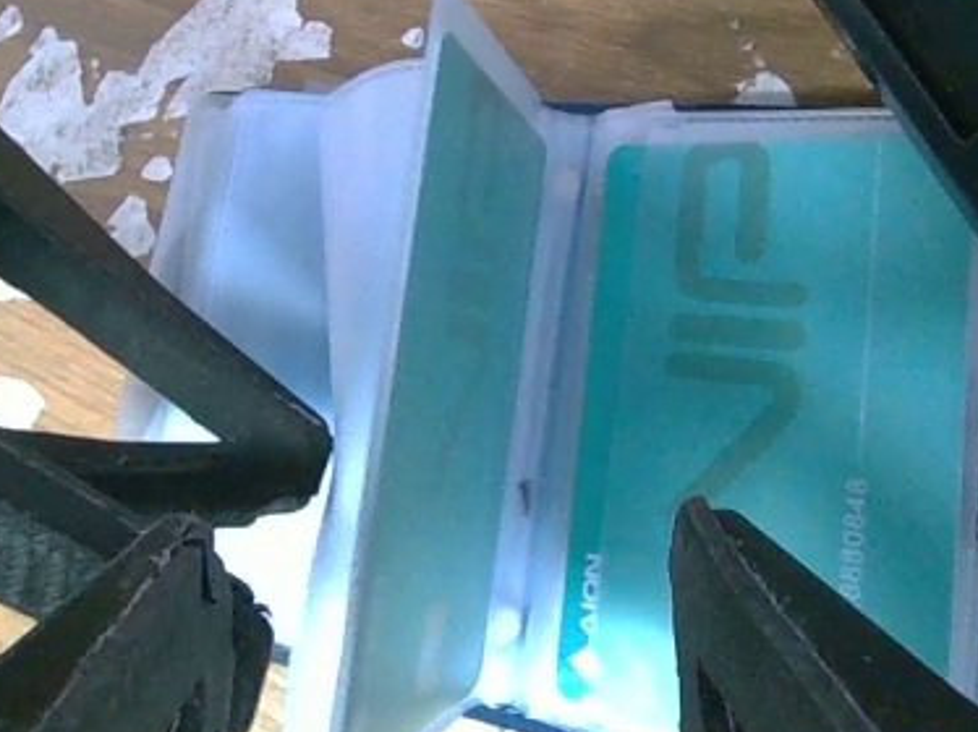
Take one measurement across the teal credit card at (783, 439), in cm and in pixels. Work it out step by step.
Real span ≈ 5.4 cm
Endpoints: (583, 420), (976, 458)
Apparent span = √((976 − 583)² + (458 − 420)²) = 395 px
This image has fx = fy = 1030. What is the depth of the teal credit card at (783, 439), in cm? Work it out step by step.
Distance from the camera = focal length × real span ÷ apparent span = 1030 × 5.4 ÷ 395 = 14.1 cm
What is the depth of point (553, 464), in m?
0.158
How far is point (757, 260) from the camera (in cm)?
14.9
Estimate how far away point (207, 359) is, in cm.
14.0
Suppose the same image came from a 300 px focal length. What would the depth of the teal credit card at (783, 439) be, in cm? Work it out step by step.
Distance from the camera = focal length × real span ÷ apparent span = 300 × 5.4 ÷ 395 = 4.1 cm
